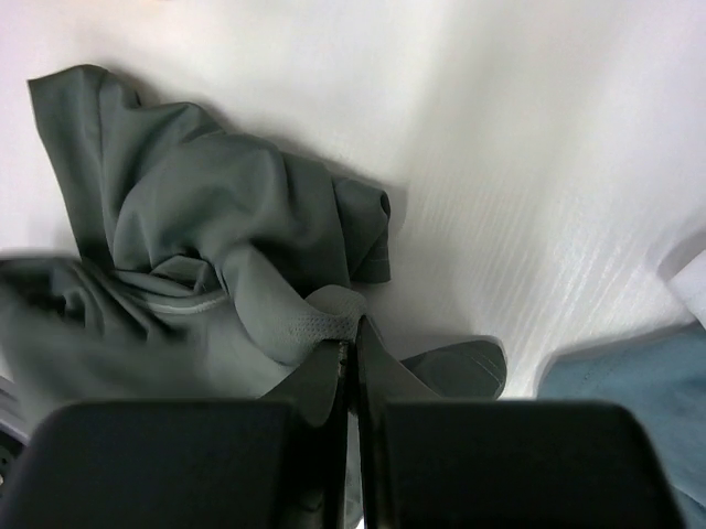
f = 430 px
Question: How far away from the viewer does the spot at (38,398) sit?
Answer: 24.3 centimetres

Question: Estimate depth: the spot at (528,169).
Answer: 20.4 centimetres

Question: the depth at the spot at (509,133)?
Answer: 20.4 centimetres

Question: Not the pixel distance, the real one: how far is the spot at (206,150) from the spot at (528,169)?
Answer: 15.8 centimetres

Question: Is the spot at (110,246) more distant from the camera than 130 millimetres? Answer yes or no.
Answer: yes

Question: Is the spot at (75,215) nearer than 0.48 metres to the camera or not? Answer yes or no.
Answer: yes

